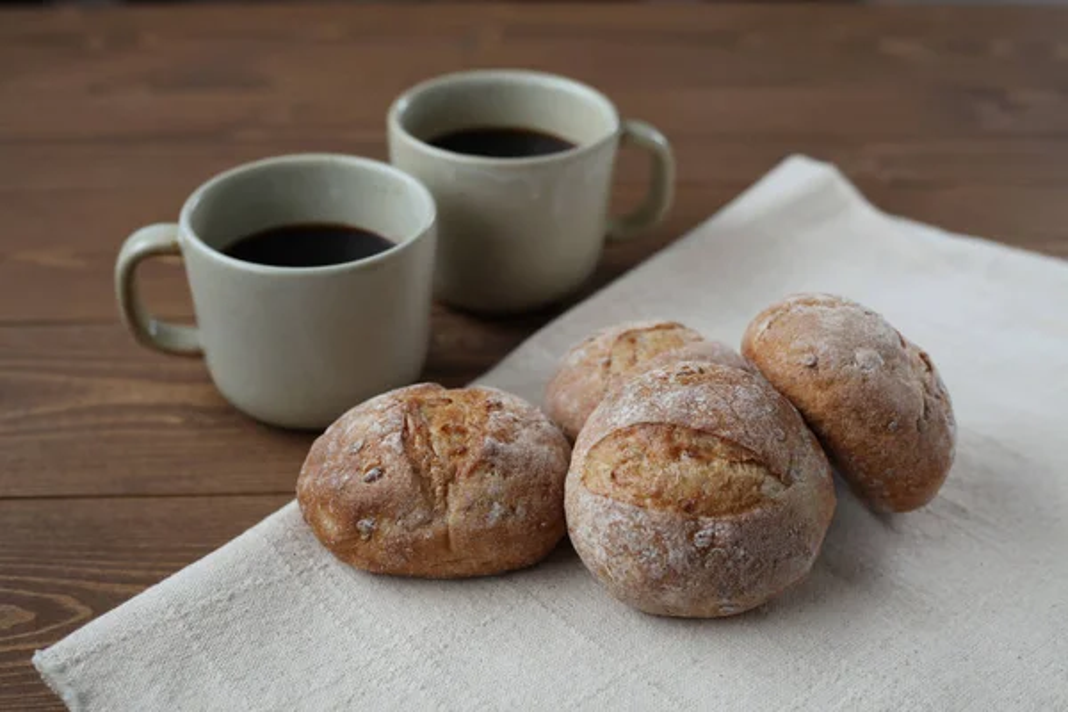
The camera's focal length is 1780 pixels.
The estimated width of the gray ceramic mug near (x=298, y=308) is 10 centimeters.
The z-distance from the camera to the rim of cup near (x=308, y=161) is 63 centimeters.
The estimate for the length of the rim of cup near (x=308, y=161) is 9 centimeters.
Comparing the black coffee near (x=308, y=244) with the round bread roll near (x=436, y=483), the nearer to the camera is the round bread roll.
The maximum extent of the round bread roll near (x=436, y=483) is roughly 8 centimeters.
